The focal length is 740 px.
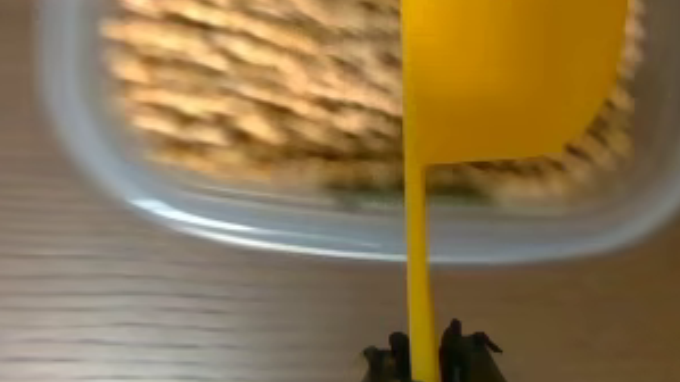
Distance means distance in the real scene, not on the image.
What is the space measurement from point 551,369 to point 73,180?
171 mm

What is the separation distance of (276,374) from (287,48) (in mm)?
115

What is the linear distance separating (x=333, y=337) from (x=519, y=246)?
0.308ft

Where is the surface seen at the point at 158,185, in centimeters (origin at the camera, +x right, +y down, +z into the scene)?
(-4.0, -0.2, 17.2)

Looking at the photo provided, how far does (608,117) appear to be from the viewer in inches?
7.78

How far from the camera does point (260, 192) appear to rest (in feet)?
0.59

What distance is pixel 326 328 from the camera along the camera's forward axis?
0.822 feet

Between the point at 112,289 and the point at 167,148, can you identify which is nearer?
the point at 167,148

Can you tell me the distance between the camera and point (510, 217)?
0.592ft

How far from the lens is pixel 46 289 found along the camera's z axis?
245 mm

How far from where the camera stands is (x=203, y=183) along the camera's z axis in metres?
0.18

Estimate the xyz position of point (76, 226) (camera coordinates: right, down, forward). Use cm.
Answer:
(-8.3, 1.1, 24.3)

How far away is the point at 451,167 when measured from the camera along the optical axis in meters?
0.20

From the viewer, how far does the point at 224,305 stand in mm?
248

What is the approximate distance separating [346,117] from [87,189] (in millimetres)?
97

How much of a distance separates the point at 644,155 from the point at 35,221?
0.18m

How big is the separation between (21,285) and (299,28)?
12.7 centimetres

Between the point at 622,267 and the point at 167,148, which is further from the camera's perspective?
the point at 622,267

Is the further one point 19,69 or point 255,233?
point 19,69

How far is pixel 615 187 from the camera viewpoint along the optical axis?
185 millimetres

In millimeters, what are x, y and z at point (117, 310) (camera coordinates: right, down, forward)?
(-70, 38, 247)
